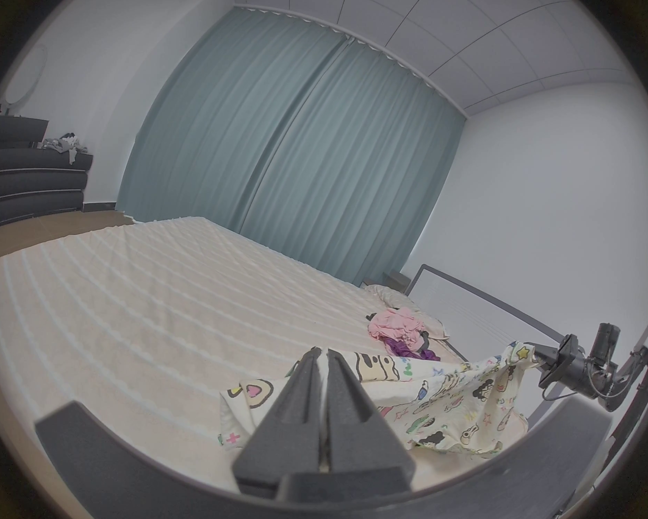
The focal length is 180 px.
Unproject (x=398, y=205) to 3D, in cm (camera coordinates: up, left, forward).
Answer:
(56.0, -77.1, 173.1)

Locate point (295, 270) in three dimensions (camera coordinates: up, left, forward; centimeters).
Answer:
(-6.9, 18.1, 113.7)

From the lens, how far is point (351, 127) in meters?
1.45

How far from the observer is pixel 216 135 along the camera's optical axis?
4.165 feet

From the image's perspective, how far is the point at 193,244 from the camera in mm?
735

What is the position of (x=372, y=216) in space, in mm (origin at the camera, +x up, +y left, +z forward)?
(417, -475, 1703)

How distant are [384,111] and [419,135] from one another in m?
0.46

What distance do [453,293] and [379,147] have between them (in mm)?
1473

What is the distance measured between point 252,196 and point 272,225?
31.9 cm

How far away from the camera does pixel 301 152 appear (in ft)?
4.75

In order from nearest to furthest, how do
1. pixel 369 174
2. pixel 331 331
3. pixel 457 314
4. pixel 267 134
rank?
pixel 331 331 < pixel 457 314 < pixel 267 134 < pixel 369 174

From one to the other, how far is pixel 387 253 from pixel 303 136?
1430 millimetres

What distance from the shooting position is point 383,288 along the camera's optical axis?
1.50 m

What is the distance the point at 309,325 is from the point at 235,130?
1.71 m

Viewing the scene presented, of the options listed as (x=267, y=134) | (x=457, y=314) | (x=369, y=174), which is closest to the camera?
(x=457, y=314)

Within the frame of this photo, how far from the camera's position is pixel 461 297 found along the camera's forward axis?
1107mm

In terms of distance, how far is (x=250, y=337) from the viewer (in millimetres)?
423

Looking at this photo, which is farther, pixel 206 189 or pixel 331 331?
pixel 206 189

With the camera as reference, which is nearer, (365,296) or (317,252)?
(365,296)

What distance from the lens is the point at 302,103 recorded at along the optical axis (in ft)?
4.34

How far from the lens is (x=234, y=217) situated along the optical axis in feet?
4.89

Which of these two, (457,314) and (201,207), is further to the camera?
(201,207)

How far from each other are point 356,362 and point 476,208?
1.82 m
